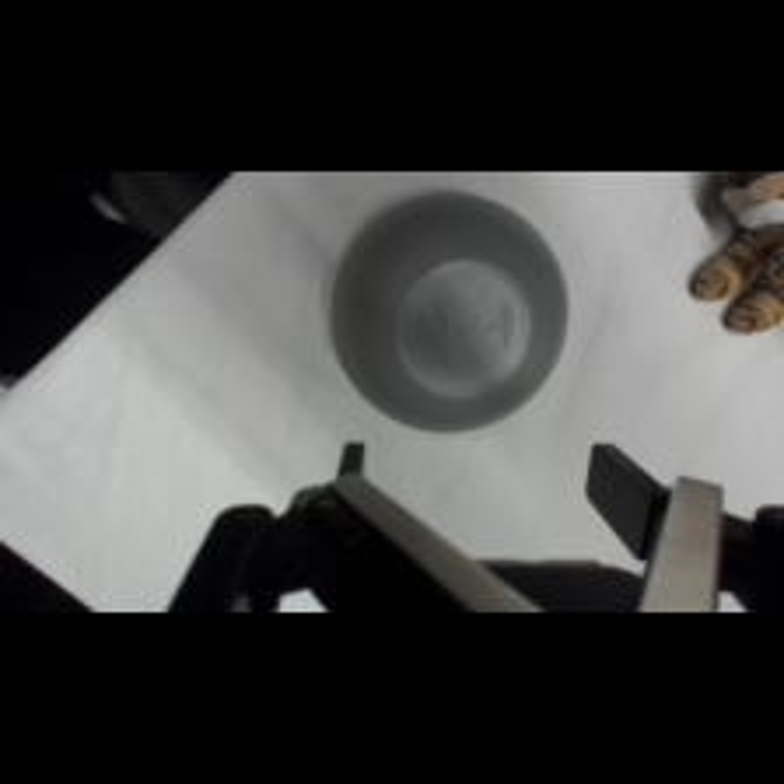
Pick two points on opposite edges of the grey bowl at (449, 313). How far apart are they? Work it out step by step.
Actual span ~ 15.4 cm
Edges: (334, 313), (565, 313)
Span in pixels = 565 - 334 = 231 px
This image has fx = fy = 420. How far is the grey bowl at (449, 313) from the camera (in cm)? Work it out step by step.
Depth = focal length * actual span / span in pixels = 420 * 15.4 / 231 = 28.0 cm
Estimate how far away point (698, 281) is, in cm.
31.2
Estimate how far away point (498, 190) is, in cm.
29.7
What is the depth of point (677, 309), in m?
0.325
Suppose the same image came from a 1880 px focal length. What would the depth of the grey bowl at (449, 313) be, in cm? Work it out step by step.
Depth = focal length * actual span / span in pixels = 1880 * 15.4 / 231 = 125.3 cm
